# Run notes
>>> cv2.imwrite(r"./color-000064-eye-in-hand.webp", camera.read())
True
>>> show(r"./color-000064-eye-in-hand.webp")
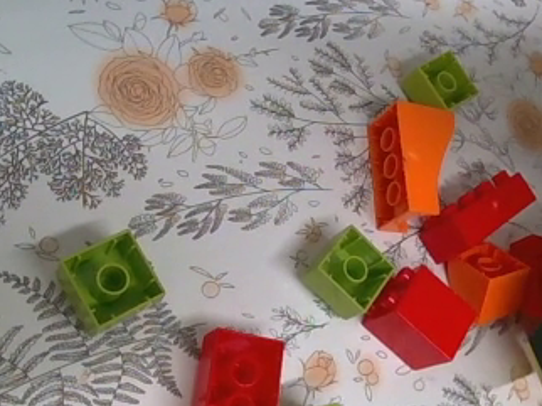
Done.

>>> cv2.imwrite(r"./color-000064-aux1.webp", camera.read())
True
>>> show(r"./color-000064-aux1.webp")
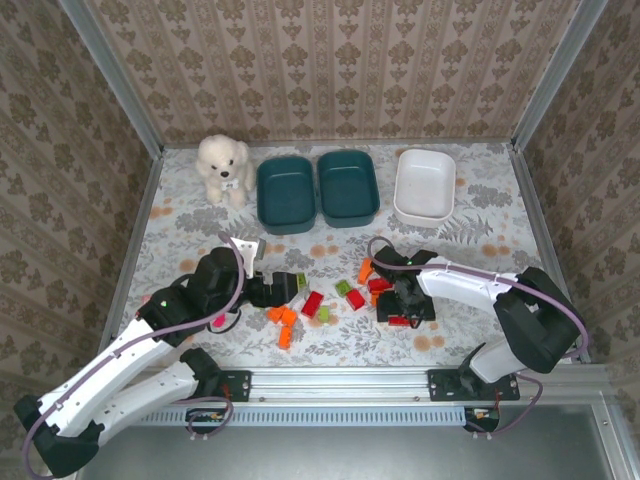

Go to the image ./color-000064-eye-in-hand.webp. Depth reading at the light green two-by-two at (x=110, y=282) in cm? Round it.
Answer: 27 centimeters
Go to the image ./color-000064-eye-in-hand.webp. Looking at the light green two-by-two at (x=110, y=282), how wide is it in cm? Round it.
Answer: 3 centimeters
